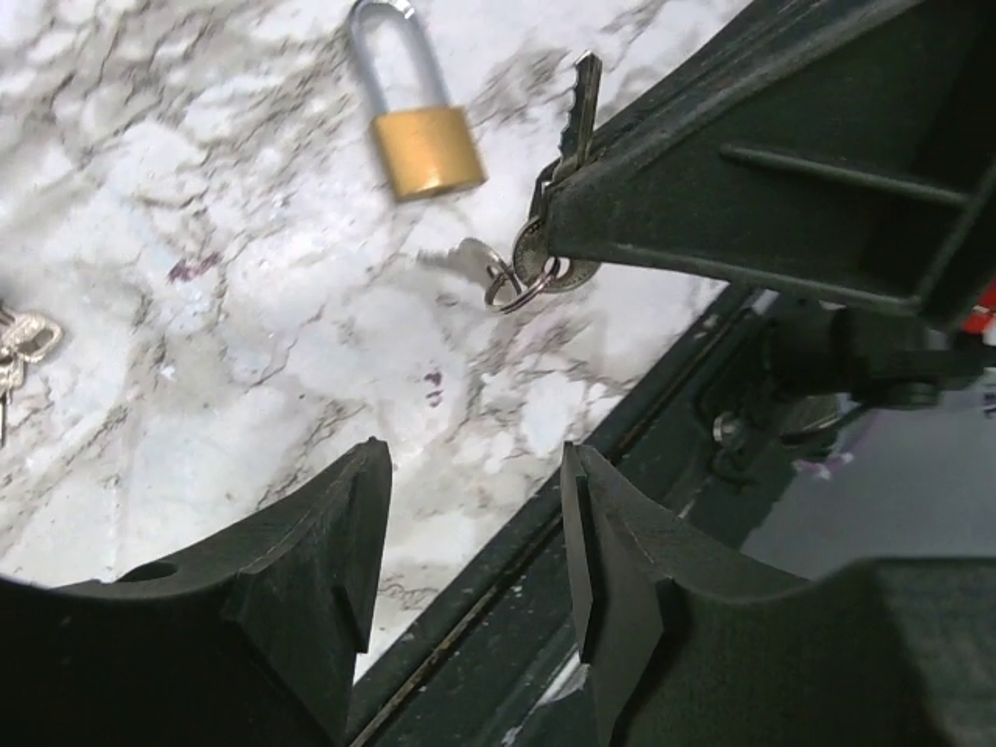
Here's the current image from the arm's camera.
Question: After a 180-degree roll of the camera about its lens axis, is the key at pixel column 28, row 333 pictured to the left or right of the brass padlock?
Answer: right

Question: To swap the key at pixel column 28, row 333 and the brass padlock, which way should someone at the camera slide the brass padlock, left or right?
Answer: left

